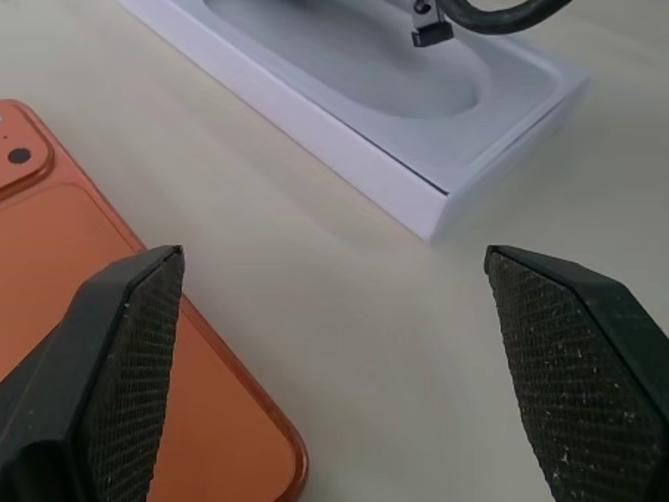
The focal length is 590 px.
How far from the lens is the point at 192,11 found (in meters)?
0.235

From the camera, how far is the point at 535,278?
0.090 metres

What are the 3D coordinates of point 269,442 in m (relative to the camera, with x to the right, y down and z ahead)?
(-0.016, 0.045, 0.141)

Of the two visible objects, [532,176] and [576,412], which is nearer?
[576,412]

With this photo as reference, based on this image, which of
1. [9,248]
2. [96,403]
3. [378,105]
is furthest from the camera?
[378,105]

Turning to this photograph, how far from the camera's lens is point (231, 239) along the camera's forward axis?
7.26 inches

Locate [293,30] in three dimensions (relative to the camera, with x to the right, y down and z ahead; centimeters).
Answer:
(-1.8, -9.5, 24.5)

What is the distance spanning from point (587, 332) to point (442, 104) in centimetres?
16.6

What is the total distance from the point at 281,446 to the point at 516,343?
0.222 ft

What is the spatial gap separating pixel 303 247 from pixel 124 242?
5.5cm

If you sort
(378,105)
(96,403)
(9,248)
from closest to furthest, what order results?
(96,403) < (9,248) < (378,105)

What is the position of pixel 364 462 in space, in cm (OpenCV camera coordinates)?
(0.7, 5.2, 14.8)

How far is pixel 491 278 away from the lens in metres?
0.106

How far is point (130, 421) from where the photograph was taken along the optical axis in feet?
0.237

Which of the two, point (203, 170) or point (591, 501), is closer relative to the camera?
point (591, 501)

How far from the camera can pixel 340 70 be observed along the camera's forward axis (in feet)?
0.766

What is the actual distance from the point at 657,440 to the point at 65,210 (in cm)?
16.5

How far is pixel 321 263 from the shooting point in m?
0.183

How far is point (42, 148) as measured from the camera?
0.186 m

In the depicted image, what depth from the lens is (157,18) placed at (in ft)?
0.775

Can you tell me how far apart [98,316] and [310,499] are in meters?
0.090

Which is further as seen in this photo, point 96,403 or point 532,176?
point 532,176
